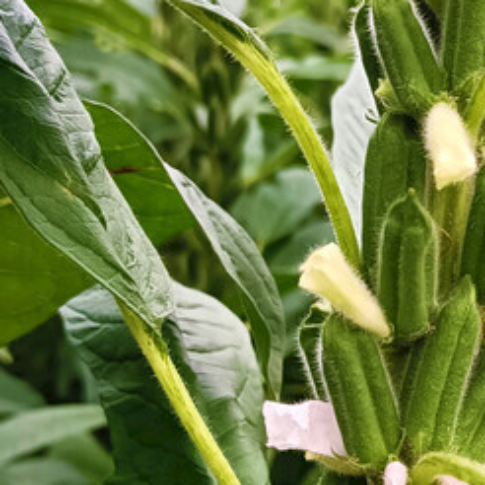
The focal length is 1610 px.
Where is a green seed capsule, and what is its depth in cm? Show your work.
Position in the image: (442, 371)
Edge pixels: (420, 454), (468, 278)
Size in pixels = sqrt((468 - 420)**2 + (454 - 278)**2) = 182 px
Actual size ~ 2.4 cm
Distance = focal length * actual size / size in pixels = 1610 * 2.4 / 182 = 21.2 cm
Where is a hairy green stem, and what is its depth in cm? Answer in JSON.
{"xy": [219, 476], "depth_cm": 23.2}
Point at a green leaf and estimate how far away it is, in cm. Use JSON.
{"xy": [168, 470], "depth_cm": 26.5}
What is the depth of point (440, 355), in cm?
21.5
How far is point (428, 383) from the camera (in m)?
0.215
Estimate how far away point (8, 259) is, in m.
0.262
